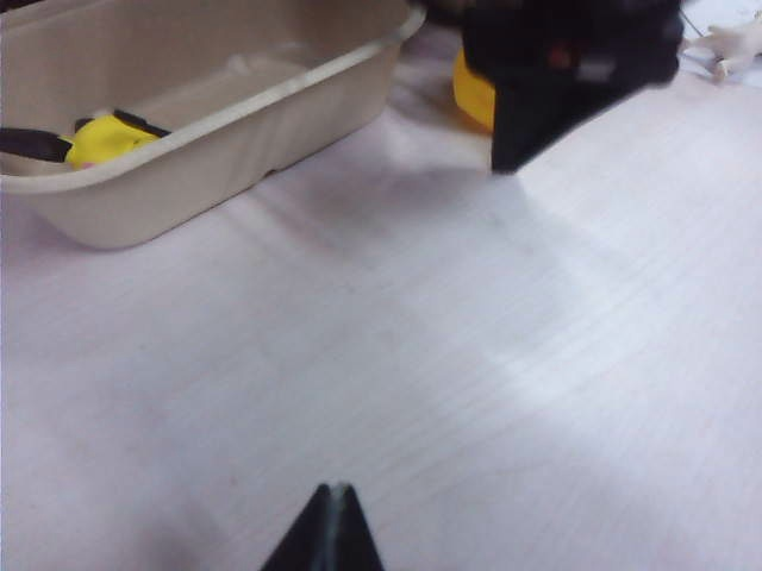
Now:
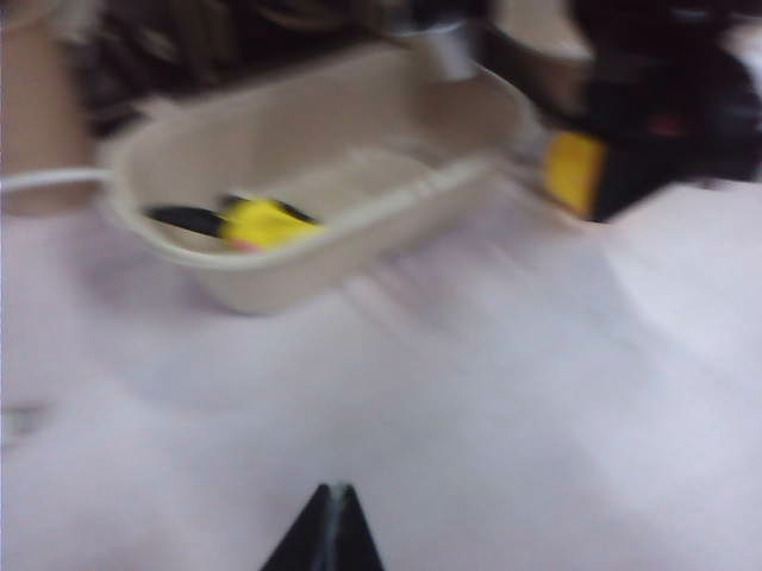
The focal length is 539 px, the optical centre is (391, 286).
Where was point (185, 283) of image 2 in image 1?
[33, 220]
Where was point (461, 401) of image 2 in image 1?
[349, 324]
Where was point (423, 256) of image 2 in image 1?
[312, 172]
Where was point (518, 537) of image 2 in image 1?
[407, 460]
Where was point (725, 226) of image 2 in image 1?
[637, 119]
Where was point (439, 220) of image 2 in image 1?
[327, 130]
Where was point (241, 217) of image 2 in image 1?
[82, 135]
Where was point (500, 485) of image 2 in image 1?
[389, 409]
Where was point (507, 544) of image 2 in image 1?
[395, 469]
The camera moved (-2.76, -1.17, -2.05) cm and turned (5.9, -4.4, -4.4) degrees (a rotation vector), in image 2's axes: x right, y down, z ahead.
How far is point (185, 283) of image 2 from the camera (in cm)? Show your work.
In image 1: (33, 220)
Lens distortion: small
With the camera's turn undone = (33, 220) rotated by (-5.9, 4.4, 4.4) degrees = (96, 253)
Shift in x = 96 - 185 = -89 px
Pixels from centre = 96 - 391 = -295 px
Depth = (focal length * move right - pixels from centre * move ahead) / shift = (539 * (-2.76) - (-295) * (-2.05)) / (-89) = (-1487.64 - 604.75) / (-89) = -2092.39 / (-89) = 23.5 cm
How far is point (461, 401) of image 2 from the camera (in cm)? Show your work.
In image 1: (349, 324)
Lens distortion: small
With the camera's turn undone = (349, 324) rotated by (-5.9, 4.4, 4.4) degrees = (385, 378)
Shift in x = 385 - 461 = -76 px
Pixels from centre = 385 - 391 = -6 px
Depth = (focal length * move right - pixels from centre * move ahead) / shift = (539 * (-2.76) - (-6) * (-2.05)) / (-76) = (-1487.64 - 12.3) / (-76) = -1499.94 / (-76) = 19.7 cm
